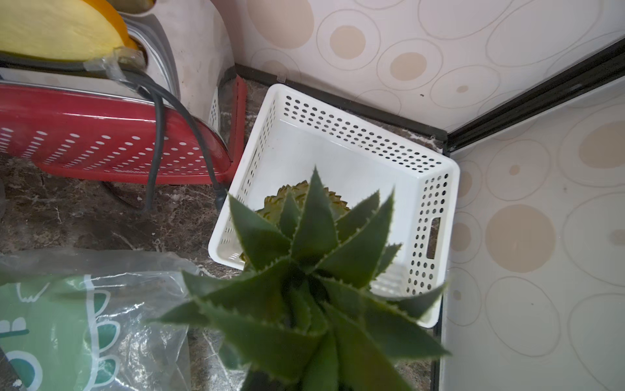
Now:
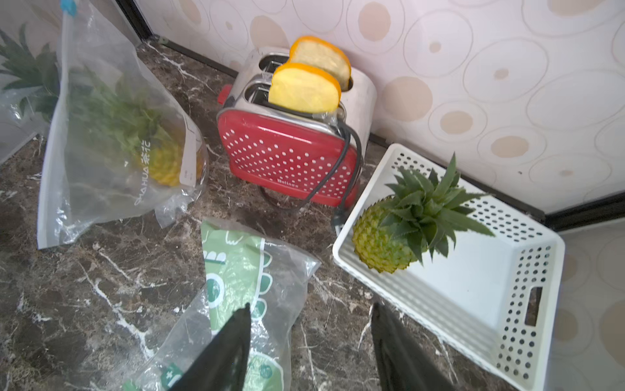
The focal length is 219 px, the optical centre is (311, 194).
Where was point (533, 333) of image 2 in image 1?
[432, 266]
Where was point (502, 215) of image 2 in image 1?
[404, 150]
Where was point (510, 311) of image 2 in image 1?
[415, 245]
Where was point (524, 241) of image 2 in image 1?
[427, 171]
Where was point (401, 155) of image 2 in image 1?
[289, 99]
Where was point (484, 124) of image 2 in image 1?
[377, 40]
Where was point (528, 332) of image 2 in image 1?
[429, 265]
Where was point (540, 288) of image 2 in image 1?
[439, 219]
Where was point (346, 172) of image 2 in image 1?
[191, 148]
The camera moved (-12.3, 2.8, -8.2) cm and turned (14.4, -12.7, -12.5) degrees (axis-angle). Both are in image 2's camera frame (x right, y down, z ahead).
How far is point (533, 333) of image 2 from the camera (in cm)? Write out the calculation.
In image 1: (432, 266)
Lens distortion: small, but non-square pixels can throw off triangulation
Depth ≈ 34.3 cm
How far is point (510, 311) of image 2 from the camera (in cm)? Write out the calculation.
In image 1: (415, 245)
Lens distortion: small, but non-square pixels can throw off triangulation
Depth ≈ 39.8 cm
